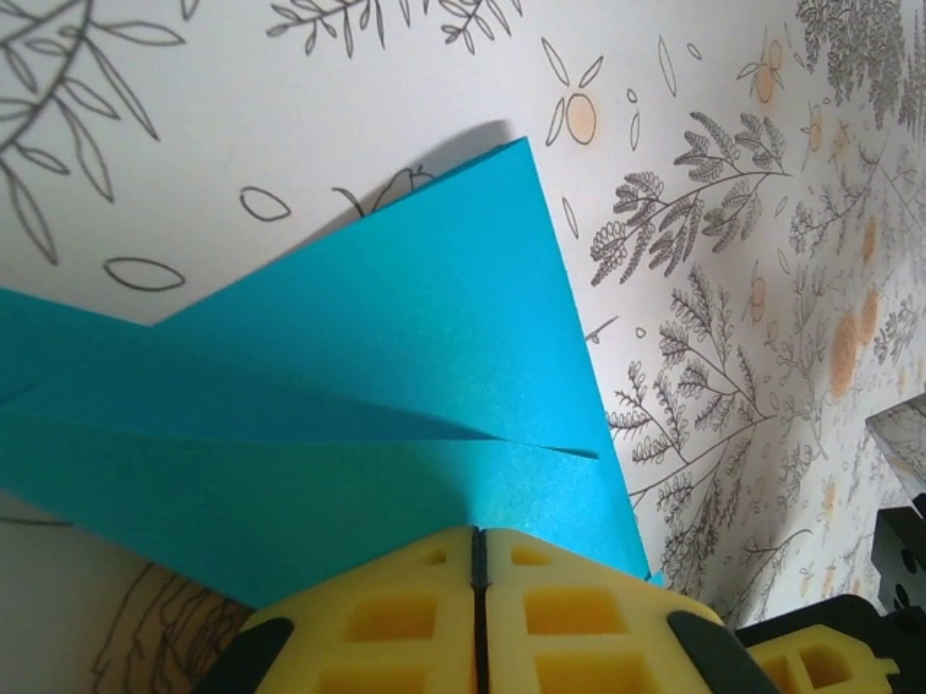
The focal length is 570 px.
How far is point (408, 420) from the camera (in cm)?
8.3
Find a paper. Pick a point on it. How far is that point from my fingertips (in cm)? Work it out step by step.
Where the fingertips would meet: pixel (478, 554), depth ≈ 9.4 cm
Paper: pixel (387, 389), depth ≈ 8.0 cm
Forward = object depth − fingertip depth = 8.0 − 9.4 = -1.4 cm
Right of the fingertips ≈ -1.3 cm
Down from the fingertips ≈ -2.8 cm
Total distance = √(forward² + right² + down²) = √((-1.4)² + (-1.3)² + (-2.8)²) = 3.4 cm
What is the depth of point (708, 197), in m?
0.14
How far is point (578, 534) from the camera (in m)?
0.12
